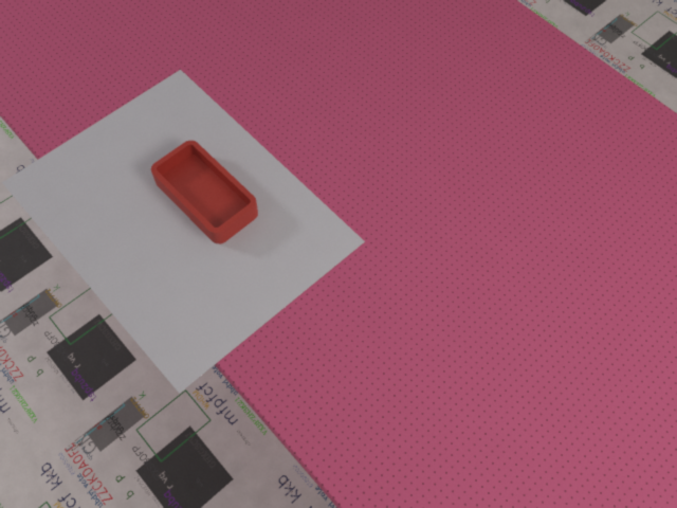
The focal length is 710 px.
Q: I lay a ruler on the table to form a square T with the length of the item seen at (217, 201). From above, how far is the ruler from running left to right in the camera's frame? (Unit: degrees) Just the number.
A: 45
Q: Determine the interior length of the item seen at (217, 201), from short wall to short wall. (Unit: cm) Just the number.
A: 15
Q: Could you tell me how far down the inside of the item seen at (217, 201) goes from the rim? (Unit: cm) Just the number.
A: 3
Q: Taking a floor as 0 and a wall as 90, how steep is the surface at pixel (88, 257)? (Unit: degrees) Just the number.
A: 0
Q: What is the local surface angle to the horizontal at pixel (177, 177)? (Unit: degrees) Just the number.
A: 0
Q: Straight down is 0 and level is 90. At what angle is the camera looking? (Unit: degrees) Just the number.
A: 28
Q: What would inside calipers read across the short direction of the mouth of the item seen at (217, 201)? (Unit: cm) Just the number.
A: 7
